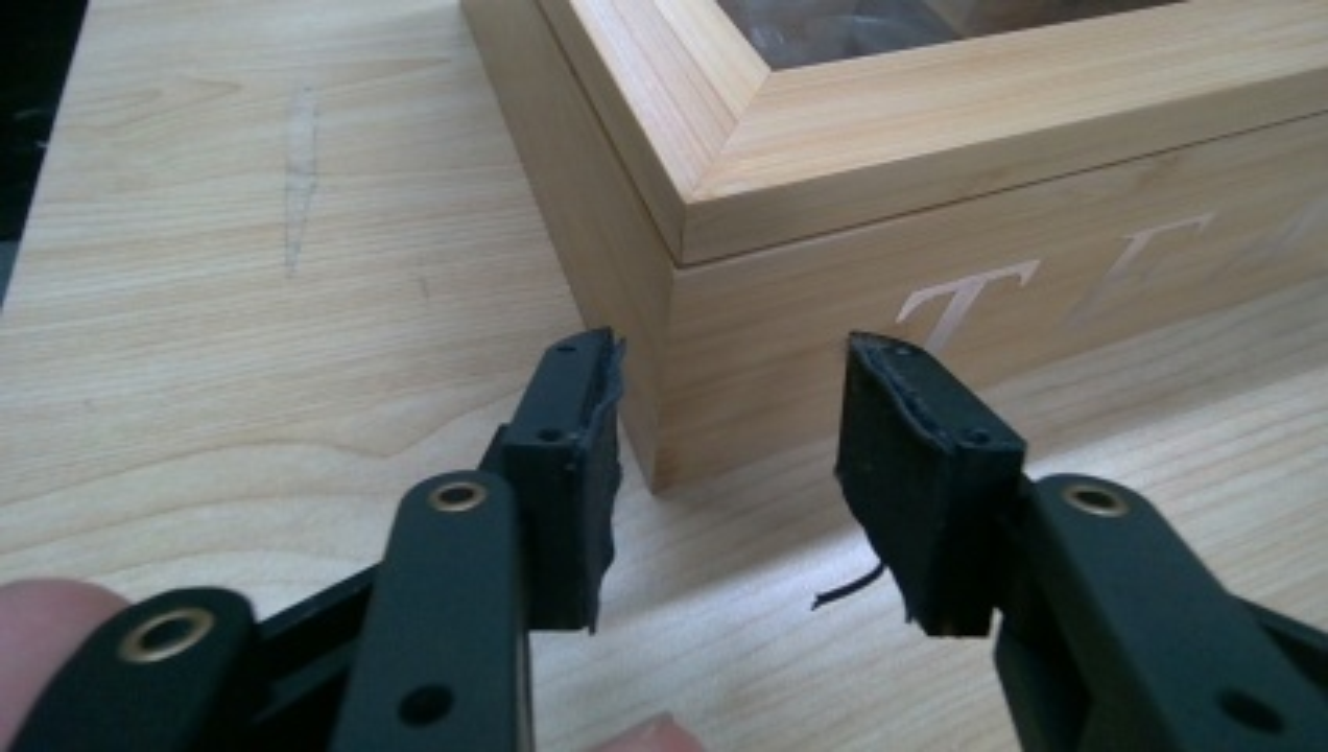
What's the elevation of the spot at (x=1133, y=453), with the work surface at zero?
It's 0.0 inches up.
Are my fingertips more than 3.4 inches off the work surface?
No.
